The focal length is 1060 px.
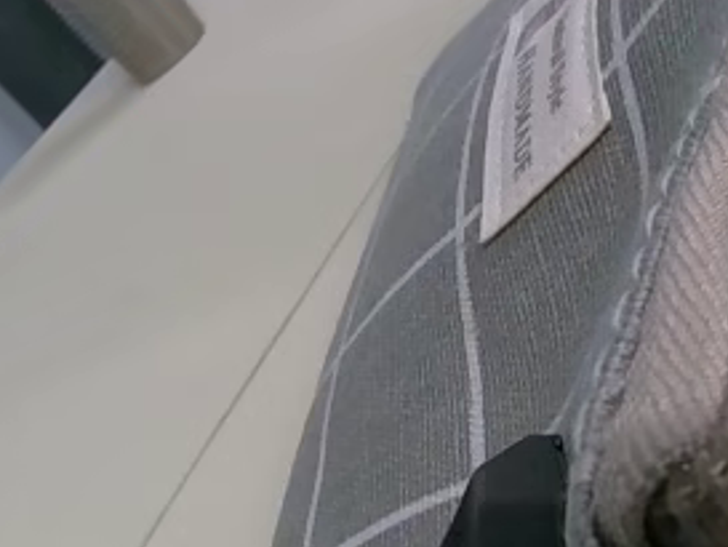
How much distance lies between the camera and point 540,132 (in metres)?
0.151

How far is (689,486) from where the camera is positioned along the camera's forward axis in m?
0.055

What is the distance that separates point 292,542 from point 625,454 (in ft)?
0.366

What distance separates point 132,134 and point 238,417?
0.966ft

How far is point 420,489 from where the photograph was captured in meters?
0.132

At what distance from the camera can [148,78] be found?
0.563 meters

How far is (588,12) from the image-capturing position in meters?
0.158

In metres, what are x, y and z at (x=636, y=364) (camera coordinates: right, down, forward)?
(0.016, 0.005, 0.062)

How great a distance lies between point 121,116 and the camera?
1.821 feet

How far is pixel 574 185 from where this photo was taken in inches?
5.36

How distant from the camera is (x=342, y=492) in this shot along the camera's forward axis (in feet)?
0.497

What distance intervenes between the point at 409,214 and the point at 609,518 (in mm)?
129

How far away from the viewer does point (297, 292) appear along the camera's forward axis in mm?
273

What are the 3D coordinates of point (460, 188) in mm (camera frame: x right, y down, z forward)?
(15, -13, 166)

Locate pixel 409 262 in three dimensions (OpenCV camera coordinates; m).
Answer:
(0.008, -0.001, 0.170)

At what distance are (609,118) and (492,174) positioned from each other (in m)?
0.025
